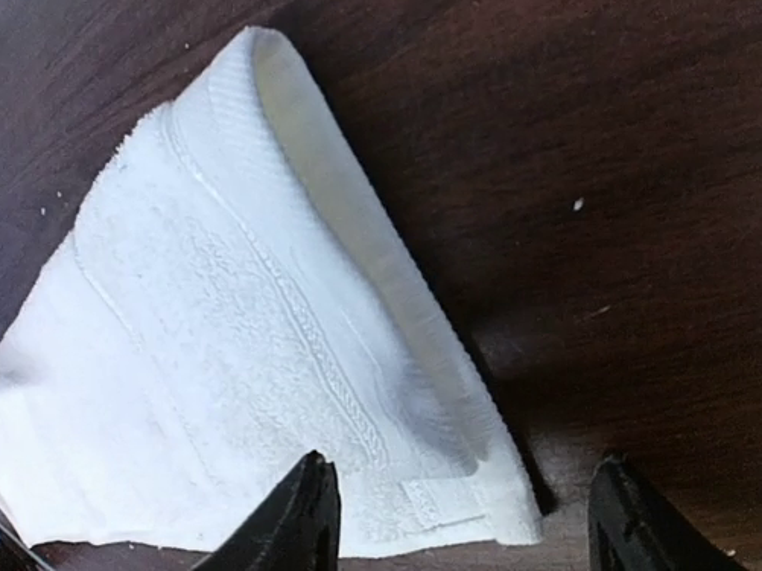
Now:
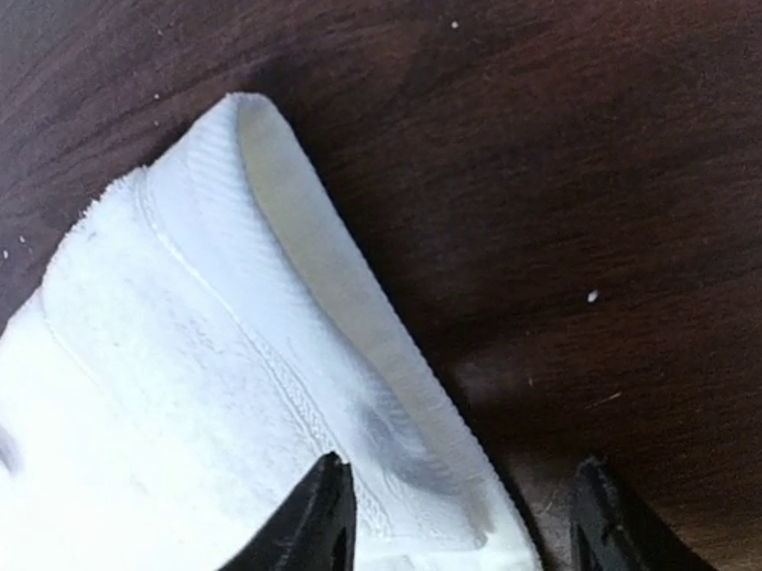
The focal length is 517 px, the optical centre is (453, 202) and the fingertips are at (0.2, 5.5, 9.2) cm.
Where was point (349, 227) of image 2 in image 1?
[353, 147]
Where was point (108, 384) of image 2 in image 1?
[129, 319]
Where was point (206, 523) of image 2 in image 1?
[212, 456]
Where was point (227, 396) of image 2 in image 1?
[238, 318]
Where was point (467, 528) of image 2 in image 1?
[459, 453]
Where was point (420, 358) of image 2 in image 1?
[415, 270]
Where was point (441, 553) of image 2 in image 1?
[434, 479]
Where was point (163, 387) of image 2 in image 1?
[180, 315]
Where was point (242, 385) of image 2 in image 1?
[252, 305]
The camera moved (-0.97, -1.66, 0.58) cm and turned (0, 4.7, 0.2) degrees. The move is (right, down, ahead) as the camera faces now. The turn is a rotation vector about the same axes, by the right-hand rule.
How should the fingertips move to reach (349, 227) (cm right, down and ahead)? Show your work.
In image 1: (353, 147)
Lens distortion: small
Without the rotation = (353, 147) rotated by (0, -4.7, -0.2) degrees = (308, 146)
Parallax in y = 146 - 227 = -81 px
Pixels from centre = 146 - 202 = -56 px
Depth = (focal length · move down - pixels from centre · move ahead) / parallax = (517 · (-1.66) - (-56) · 0.58) / (-81) = (-858.22 - (-32.48)) / (-81) = -825.74 / (-81) = 10.2 cm
Right of the camera = (x - centre x) · depth / focal length = (349 - 453) · 10.2 / 517 = -2.1 cm
Down from the camera = (y - centre y) · depth / focal length = (227 - 202) · 10.2 / 517 = 0.5 cm
Offset = (right, down, depth) - fingertips = (-2.1, 0.5, 10.2) - (0.2, 5.5, 9.2) = (-2.3, -5.0, 1.0) cm
Would the fingertips close on that exact spot? no
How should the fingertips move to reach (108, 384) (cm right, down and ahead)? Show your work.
In image 1: (129, 319)
Lens distortion: too large to triangulate
Depth by eye ≈ 12.0 cm
Right of the camera ≈ -10.0 cm
Down from the camera ≈ 5.3 cm
Offset = (right, down, depth) - fingertips = (-10.0, 5.3, 12.0) - (0.2, 5.5, 9.2) = (-10.2, -0.2, 2.8) cm
Would the fingertips close on that exact spot? no
